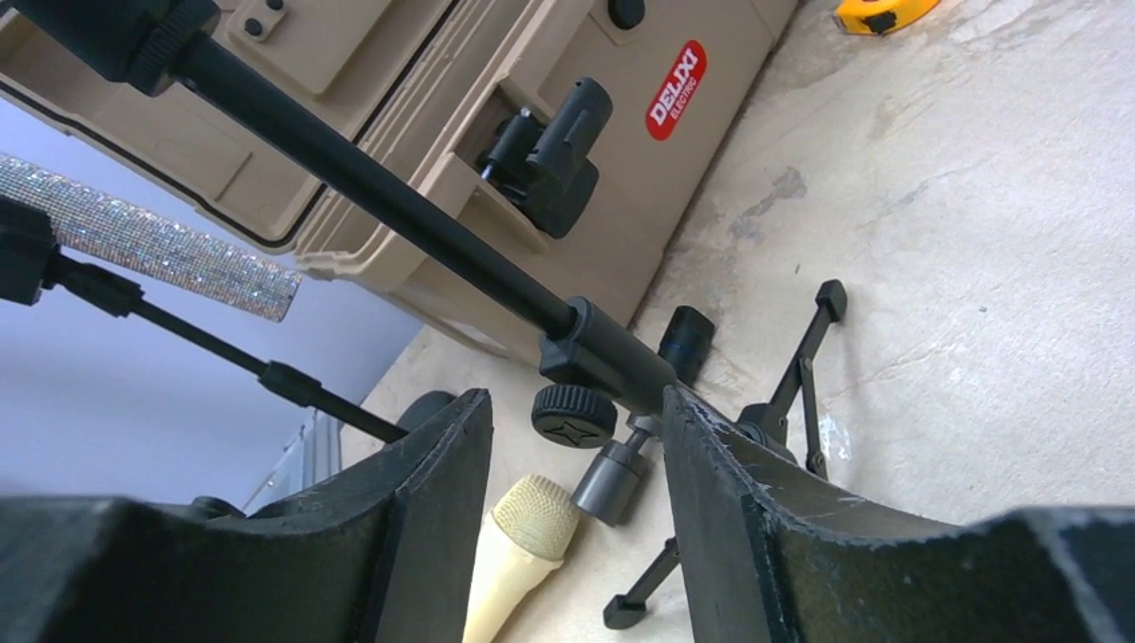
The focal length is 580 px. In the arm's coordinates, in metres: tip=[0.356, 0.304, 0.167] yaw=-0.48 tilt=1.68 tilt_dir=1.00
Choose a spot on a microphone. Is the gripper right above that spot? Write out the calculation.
Microphone: at (530, 523)
Spot straight below the gripper: (570, 432)
Offset right in the image ~ -0.122 m
Offset up in the image ~ 0.076 m, after correcting for the viewing angle (in raw pixels, the point is below the landing spot)
Image right, in the arm's axes = (cos(yaw), sin(yaw)) = (cos(-0.48), sin(-0.48)) = (0.887, -0.462)
Image up, in the arm's axes = (-sin(yaw), cos(yaw)) = (0.462, 0.887)
Move = offset right * image right + offset up * image up = -0.122 * (0.887, -0.462) + 0.076 * (0.462, 0.887) = (-0.073, 0.124) m
Target = tip + move = (0.356, 0.304) + (-0.073, 0.124) = (0.283, 0.428) m
Length of the move = sqrt((-0.073)**2 + 0.124**2) = 0.144 m
Lined up (within 0.02 m)? 0.144 >= 0.02, so no
